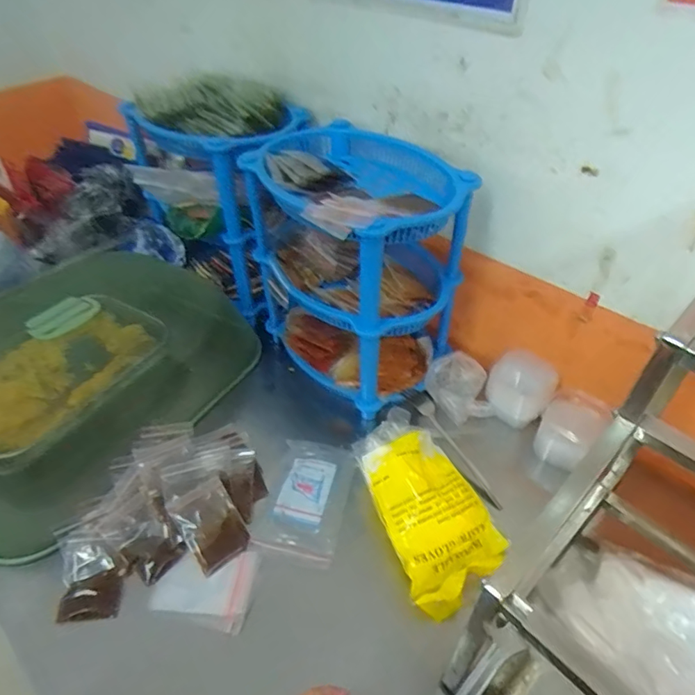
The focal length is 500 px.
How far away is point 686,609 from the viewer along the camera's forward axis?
0.502 m

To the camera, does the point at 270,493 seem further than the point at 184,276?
No

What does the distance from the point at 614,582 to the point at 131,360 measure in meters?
0.670

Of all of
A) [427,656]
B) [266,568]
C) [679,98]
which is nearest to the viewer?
[679,98]

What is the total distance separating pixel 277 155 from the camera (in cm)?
66.9

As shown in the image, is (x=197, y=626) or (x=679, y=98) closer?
(x=679, y=98)

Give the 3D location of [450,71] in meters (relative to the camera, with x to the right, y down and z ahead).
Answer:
(0.118, -0.318, 0.579)

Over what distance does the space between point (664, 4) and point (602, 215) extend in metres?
0.191

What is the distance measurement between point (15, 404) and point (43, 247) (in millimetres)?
308

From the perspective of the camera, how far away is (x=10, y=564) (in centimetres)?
57.7

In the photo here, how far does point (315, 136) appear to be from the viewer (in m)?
0.688

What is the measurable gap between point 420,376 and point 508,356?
12.8 cm

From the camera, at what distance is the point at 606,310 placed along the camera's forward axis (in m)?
0.592

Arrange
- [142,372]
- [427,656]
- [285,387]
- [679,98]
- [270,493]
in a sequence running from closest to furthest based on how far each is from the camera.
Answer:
[679,98], [427,656], [270,493], [142,372], [285,387]

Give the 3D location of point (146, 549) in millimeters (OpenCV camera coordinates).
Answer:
(-230, 231, 577)

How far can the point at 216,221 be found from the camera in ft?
2.545

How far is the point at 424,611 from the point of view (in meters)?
0.528

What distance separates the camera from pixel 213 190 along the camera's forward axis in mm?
739

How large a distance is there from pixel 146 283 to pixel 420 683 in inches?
27.07

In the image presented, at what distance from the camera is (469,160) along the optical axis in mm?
599

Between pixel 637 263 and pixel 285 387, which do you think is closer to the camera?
pixel 637 263

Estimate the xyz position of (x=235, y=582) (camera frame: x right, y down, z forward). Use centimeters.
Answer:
(-12.3, 26.0, 55.6)

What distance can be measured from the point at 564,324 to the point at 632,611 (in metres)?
0.320
